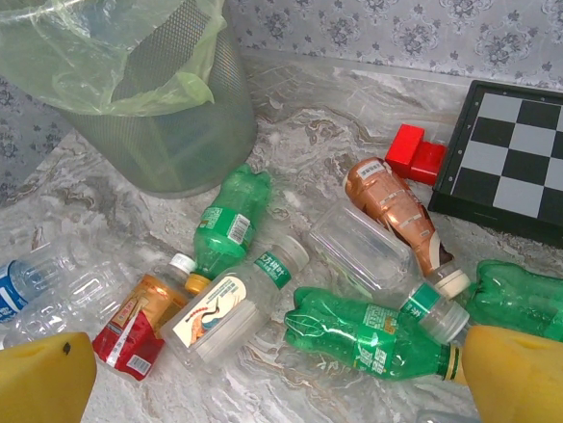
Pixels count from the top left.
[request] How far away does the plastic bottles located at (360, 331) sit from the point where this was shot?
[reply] about 322 mm
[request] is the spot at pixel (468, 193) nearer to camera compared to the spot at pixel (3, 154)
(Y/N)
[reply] Y
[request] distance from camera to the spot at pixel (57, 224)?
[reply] about 535 mm
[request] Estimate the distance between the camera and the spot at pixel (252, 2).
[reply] about 615 mm
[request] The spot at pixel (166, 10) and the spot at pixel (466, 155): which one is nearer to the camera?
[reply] the spot at pixel (166, 10)
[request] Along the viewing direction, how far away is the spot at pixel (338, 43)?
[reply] about 610 mm
